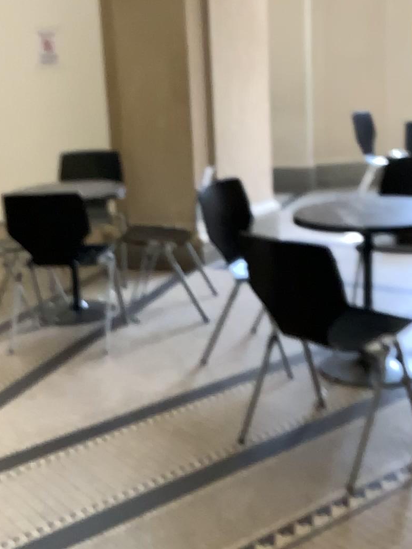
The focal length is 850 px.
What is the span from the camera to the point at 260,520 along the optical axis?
2648 mm

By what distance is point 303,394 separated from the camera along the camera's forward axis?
356 cm

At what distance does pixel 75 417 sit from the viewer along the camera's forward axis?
347 centimetres

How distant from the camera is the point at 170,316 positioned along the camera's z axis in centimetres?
466

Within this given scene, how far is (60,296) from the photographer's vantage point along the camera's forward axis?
486 cm

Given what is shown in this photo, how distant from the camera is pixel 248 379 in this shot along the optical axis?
3.78 metres

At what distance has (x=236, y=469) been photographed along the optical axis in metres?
2.97

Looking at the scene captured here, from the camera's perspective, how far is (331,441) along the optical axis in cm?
316
